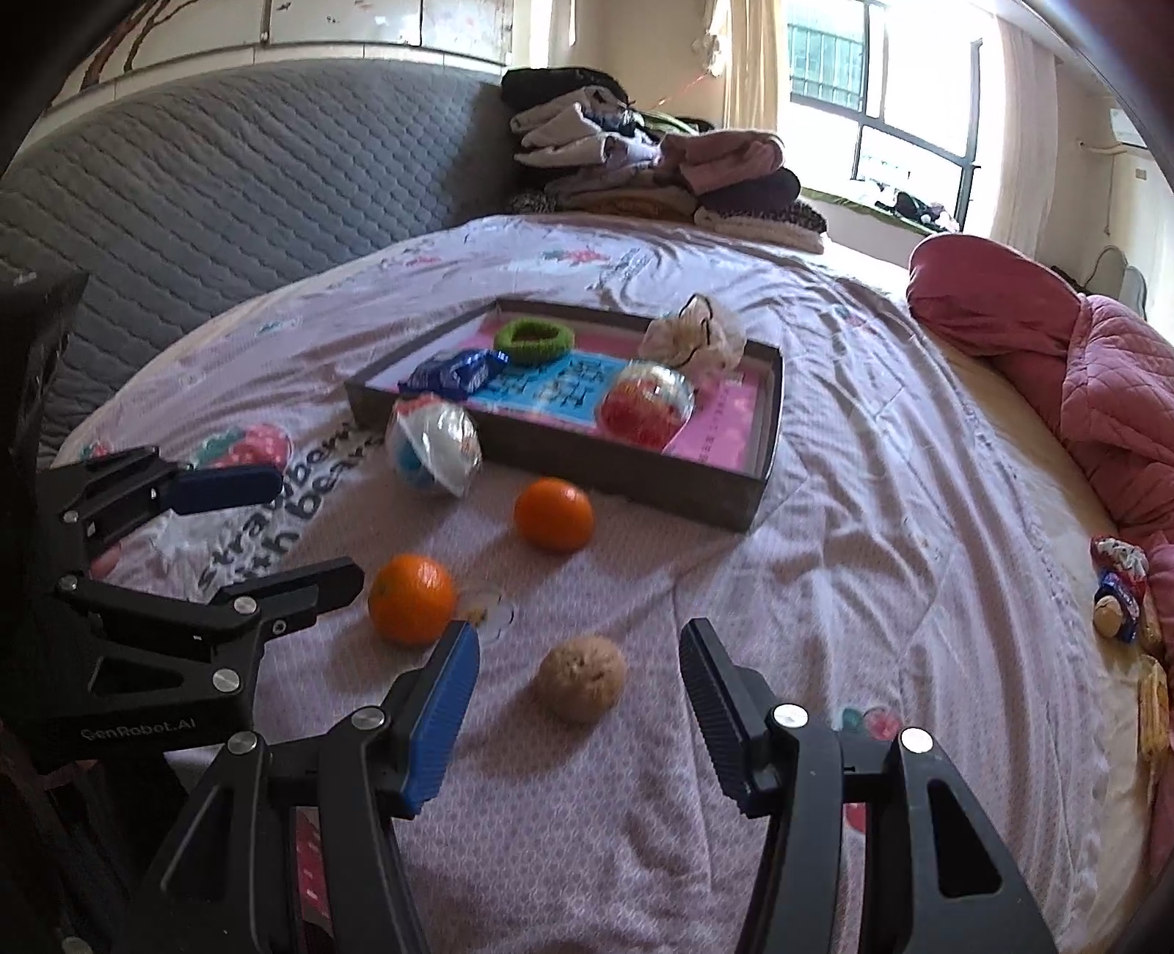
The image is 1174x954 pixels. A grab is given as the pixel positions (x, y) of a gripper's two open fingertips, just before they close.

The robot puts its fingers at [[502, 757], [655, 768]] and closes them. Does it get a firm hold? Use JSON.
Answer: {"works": false, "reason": "misses"}

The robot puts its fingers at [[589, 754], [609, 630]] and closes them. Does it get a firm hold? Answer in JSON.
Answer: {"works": true}

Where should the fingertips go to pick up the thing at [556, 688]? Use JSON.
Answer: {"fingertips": [[511, 682], [652, 688]]}

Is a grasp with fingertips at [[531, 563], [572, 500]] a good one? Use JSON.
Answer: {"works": true}

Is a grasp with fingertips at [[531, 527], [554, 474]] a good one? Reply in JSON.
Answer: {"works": false, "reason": "finger_hits_object"}

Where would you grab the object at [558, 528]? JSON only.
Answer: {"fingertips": [[489, 509], [627, 543]]}

